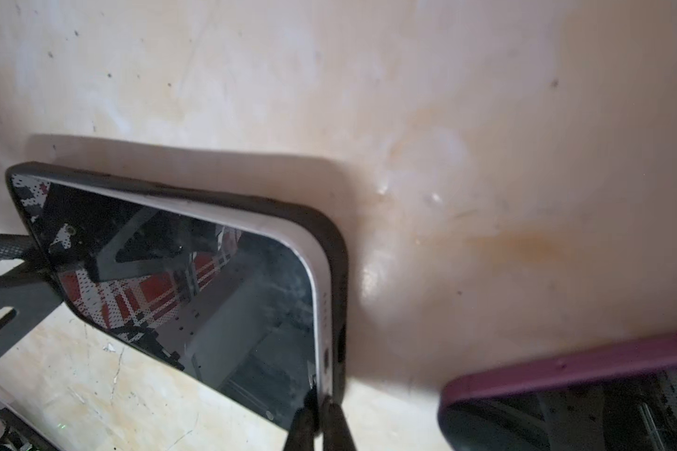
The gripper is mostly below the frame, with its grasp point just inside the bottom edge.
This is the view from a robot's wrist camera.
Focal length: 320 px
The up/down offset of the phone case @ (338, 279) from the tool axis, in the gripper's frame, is 4.4cm up.
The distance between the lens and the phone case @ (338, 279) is 8.3cm.
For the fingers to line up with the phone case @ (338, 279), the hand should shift 0.7cm to the right.
